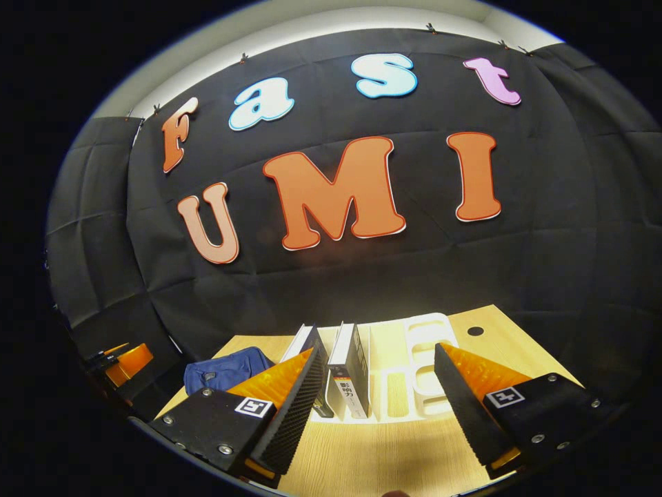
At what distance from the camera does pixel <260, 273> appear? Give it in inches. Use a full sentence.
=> The z-distance from the camera to pixel <260, 273> is 28 inches.
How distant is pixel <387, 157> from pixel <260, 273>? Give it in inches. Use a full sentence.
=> As the crow flies, pixel <260, 273> to pixel <387, 157> is 22 inches.
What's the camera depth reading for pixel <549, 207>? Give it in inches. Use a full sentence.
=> From the lens, pixel <549, 207> is about 18 inches away.
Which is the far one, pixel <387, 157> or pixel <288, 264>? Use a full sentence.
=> Of pixel <387, 157> and pixel <288, 264>, the one farther from the camera is pixel <288, 264>.
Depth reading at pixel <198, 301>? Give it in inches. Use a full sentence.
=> Measured from the camera, pixel <198, 301> is 31 inches away.
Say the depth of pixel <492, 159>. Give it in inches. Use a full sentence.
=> The camera sees pixel <492, 159> at a depth of 18 inches.
